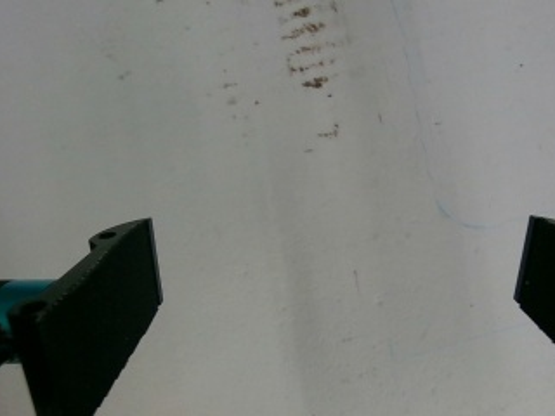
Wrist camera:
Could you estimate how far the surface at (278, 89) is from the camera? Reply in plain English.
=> Along the camera's viewing axis, the surface at (278, 89) is 9.5 in out.
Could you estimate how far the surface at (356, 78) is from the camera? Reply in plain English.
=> Along the camera's viewing axis, the surface at (356, 78) is 9.5 in out.
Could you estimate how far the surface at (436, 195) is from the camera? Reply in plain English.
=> Along the camera's viewing axis, the surface at (436, 195) is 9.7 in out.
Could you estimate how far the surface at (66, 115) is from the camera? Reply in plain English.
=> Along the camera's viewing axis, the surface at (66, 115) is 9.4 in out.
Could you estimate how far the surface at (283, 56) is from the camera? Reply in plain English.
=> Along the camera's viewing axis, the surface at (283, 56) is 9.4 in out.
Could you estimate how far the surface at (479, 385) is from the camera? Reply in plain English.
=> Along the camera's viewing axis, the surface at (479, 385) is 10.0 in out.
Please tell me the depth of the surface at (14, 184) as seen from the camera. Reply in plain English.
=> The photo places the surface at (14, 184) at a depth of 9.4 in.
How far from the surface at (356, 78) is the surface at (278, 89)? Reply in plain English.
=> distance from the surface at (278, 89) to the surface at (356, 78) is roughly 2.0 in
